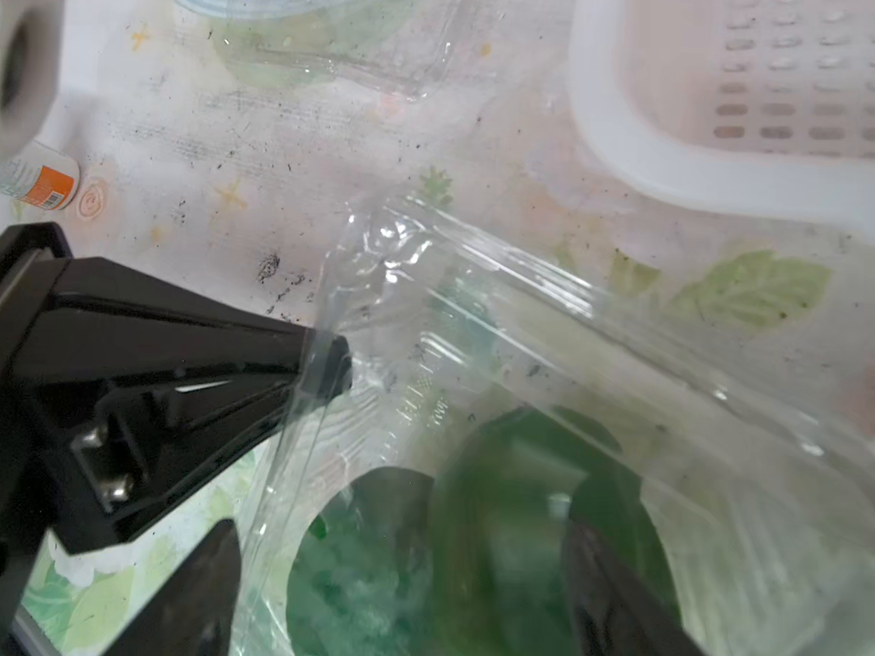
1. Cropping away the half of the image with the part of the container at (837, 18), which half would be kept, right or left?
left
2. Should someone push the bottle at (38, 177) leftward, as the camera sees it, to bring it within the gripper's reach?
no
